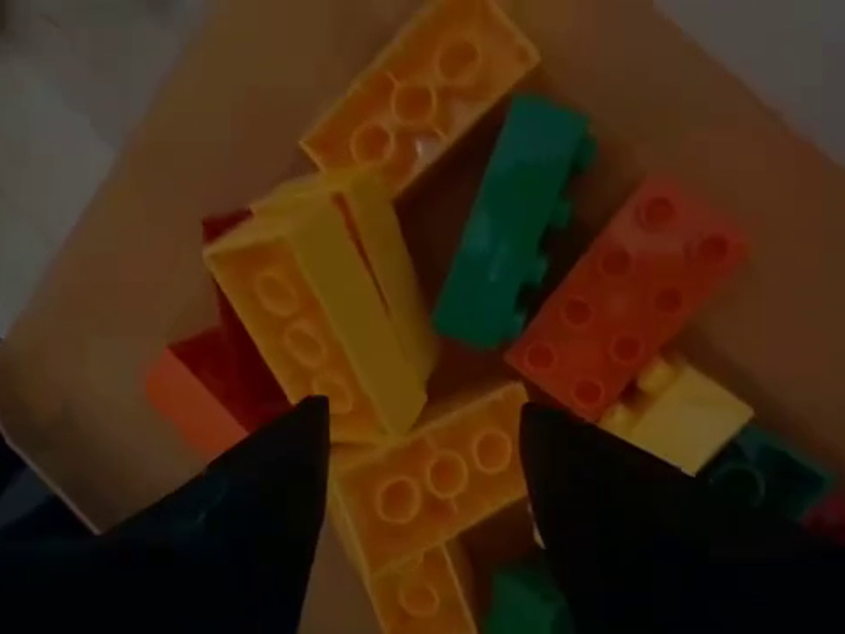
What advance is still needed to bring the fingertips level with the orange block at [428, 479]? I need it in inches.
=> 1.5
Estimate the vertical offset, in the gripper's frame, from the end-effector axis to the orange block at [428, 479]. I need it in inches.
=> down: 1.6
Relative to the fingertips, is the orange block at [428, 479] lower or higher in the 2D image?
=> lower
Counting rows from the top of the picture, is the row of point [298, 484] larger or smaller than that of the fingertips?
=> larger
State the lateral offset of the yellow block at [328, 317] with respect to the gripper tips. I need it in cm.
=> left: 2.2
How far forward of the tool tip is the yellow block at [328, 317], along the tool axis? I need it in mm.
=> 36
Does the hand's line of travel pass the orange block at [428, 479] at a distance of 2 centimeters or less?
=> no
